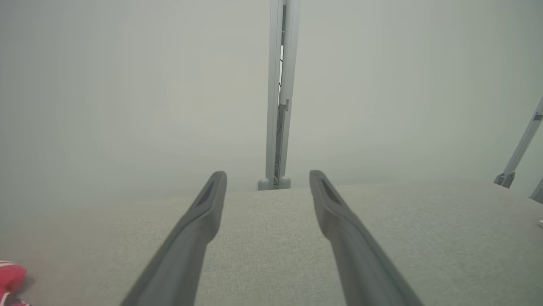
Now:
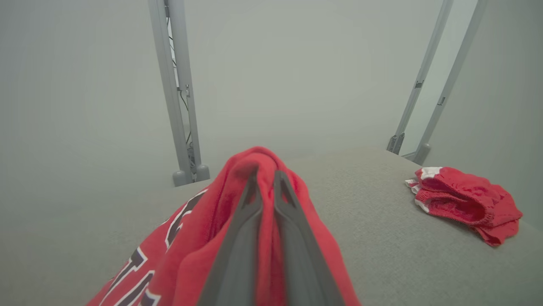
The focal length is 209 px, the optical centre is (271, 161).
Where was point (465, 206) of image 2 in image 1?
out of view
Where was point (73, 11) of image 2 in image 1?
[212, 35]
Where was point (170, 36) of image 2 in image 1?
[281, 59]
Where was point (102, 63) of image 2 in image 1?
[224, 78]
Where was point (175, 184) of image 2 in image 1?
[259, 192]
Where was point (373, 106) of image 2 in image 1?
[478, 137]
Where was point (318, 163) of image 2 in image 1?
[422, 188]
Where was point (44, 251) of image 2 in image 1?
[172, 223]
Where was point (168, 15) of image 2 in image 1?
[282, 42]
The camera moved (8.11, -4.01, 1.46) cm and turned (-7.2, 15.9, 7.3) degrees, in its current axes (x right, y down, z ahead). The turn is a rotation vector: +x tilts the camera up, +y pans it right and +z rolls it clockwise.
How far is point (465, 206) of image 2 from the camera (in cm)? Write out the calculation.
In image 1: out of view, so can't triangulate
Estimated depth: about 34.3 cm
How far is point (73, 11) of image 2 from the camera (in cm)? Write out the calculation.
In image 1: (212, 35)
Lens distortion: too large to triangulate
Estimated depth: about 39.0 cm
